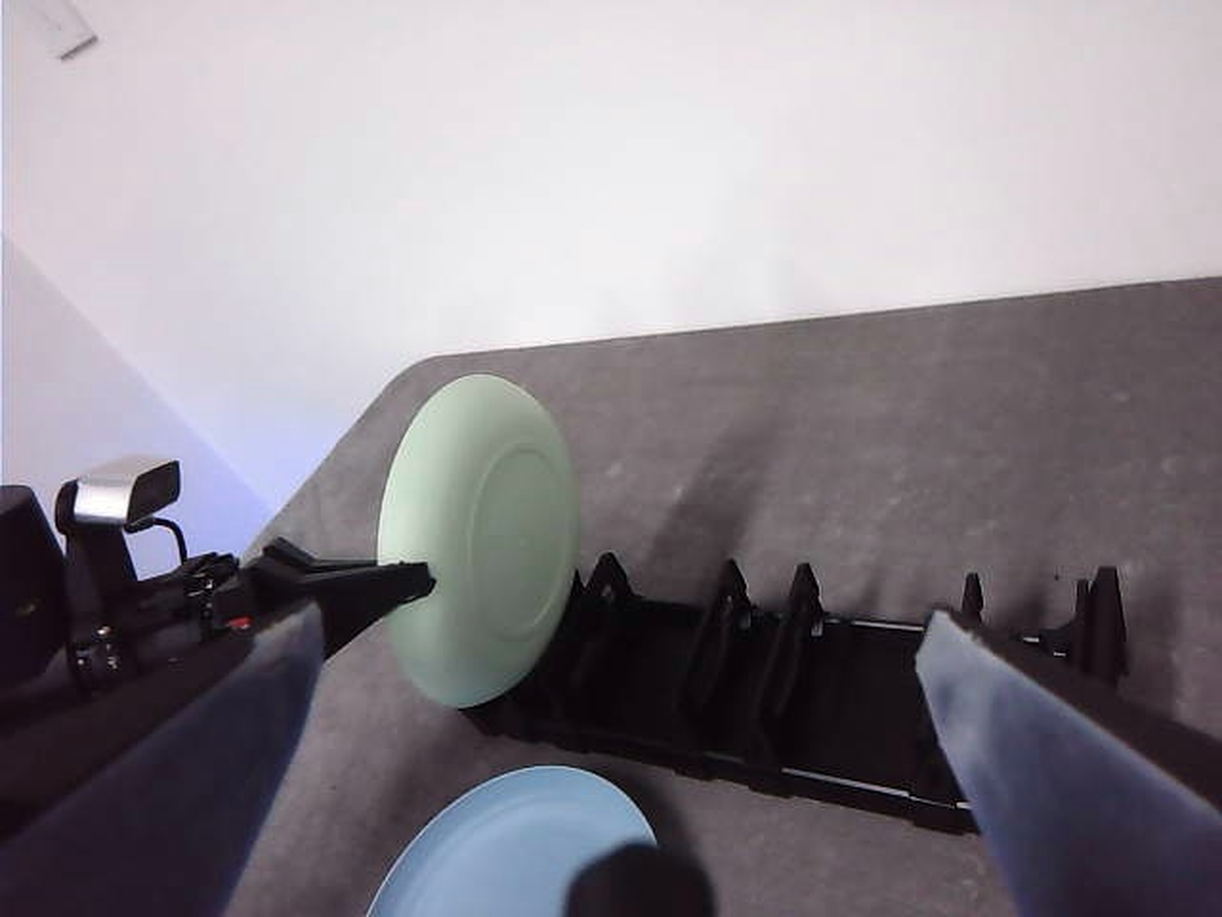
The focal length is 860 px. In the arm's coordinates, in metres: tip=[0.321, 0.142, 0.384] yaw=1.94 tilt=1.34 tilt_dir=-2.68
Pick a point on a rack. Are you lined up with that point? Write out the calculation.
Rack: at (764, 690)
Spot straight below the gripper: below the image
Offset right in the image ≈ -0.026 m
Offset up in the image ≈ 0.212 m
Image right, in the arm's axes = (cos(yaw), sin(yaw)) = (cos(1.94), sin(1.94)) = (-0.361, 0.933)
Image up, in the arm's axes = (-sin(yaw), cos(yaw)) = (-0.933, -0.361)
Move = offset right * image right + offset up * image up = -0.026 * (-0.361, 0.933) + 0.212 * (-0.933, -0.361) = (-0.188, -0.101) m
Target = tip + move = (0.321, 0.142) + (-0.188, -0.101) = (0.133, 0.041) m
Length of the move = sqrt((-0.188)^2 + (-0.101)^2) = 0.213 m
Lined up (within 0.02 m)? 0.213 >= 0.02, so no
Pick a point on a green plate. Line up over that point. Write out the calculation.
Green plate: at (480, 537)
Spot straight below the gripper: below the image
Offset right in the image ≈ -0.151 m
Offset up in the image ≈ 0.266 m
Image right, in the arm's axes = (cos(yaw), sin(yaw)) = (cos(1.94), sin(1.94)) = (-0.361, 0.933)
Image up, in the arm's axes = (-sin(yaw), cos(yaw)) = (-0.933, -0.361)
Move = offset right * image right + offset up * image up = -0.151 * (-0.361, 0.933) + 0.266 * (-0.933, -0.361) = (-0.194, -0.237) m
Target = tip + move = (0.321, 0.142) + (-0.194, -0.237) = (0.127, -0.095) m
Length of the move = sqrt((-0.194)^2 + (-0.237)^2) = 0.306 m
Lined up already (within 0.02 m)? 0.306 >= 0.02, so no
